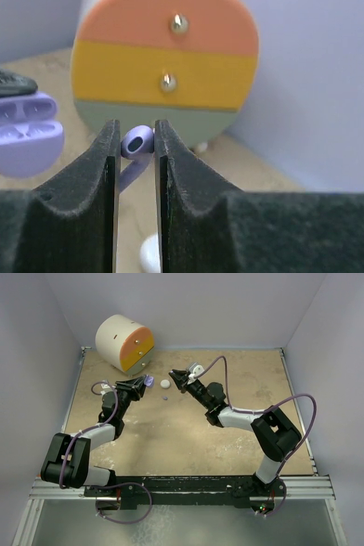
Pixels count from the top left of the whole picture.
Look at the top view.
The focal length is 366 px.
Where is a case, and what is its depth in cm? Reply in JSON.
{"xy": [21, 132], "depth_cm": 22.2}
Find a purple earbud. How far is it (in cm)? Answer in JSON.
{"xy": [136, 142], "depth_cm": 14.4}
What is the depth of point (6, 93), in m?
0.223
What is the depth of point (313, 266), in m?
0.030
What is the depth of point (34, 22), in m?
0.726
